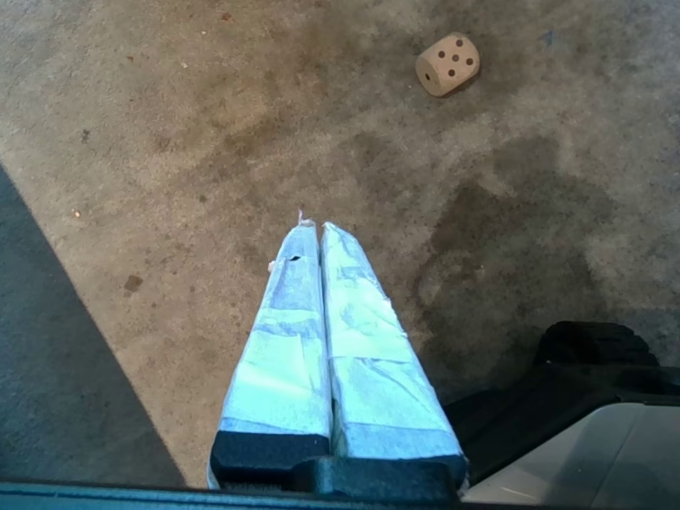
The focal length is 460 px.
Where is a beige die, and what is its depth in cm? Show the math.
Position in the image: (448, 64)
Opposite edges: (434, 44), (461, 83)
Size in pixels = √((461 − 434)² + (83 − 44)²) = 47 px
Real size ≈ 5.0 cm
Distance from the camera = focal length × real size ÷ size in pixels = 460 × 5.0 ÷ 47 = 48.9 cm
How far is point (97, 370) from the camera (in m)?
0.603
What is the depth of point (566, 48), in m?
0.525
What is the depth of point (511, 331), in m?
0.576
